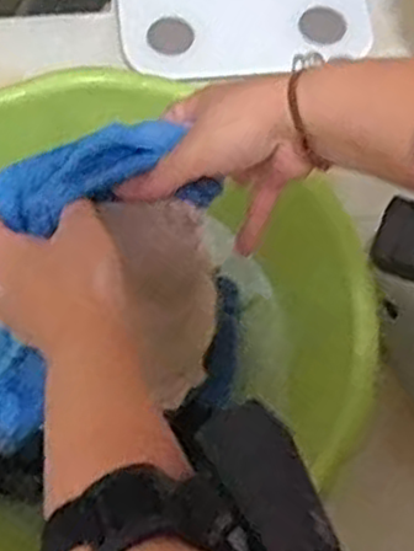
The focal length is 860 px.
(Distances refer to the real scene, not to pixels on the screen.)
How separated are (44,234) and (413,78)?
0.207 meters

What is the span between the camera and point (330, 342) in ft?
2.879

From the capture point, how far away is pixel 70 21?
1018mm

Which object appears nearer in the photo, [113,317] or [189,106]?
[113,317]

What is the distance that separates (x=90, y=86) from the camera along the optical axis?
795 mm

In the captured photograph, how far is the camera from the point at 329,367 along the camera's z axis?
887 mm

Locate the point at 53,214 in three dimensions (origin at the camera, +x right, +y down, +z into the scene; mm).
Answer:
(-84, -34, 470)

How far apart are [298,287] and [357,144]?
17.80 inches

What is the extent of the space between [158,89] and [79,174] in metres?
0.361

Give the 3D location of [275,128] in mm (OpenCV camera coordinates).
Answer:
(35, -77, 448)

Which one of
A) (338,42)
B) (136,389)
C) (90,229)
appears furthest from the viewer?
(338,42)

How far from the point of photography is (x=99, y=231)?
0.452 m

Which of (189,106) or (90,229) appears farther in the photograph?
(189,106)

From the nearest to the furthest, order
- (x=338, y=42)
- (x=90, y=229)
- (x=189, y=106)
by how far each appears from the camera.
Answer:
(x=90, y=229) → (x=189, y=106) → (x=338, y=42)

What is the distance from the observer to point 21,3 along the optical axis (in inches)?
38.73

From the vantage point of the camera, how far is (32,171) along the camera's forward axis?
479 mm

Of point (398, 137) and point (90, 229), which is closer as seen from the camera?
point (398, 137)

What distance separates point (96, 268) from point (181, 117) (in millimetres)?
132

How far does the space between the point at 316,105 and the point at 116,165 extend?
0.122 meters

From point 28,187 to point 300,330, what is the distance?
1.511 ft

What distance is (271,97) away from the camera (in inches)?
17.42

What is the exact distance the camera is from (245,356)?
33.27 inches

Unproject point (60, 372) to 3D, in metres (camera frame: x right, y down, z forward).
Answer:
(-0.065, 0.043, 0.387)
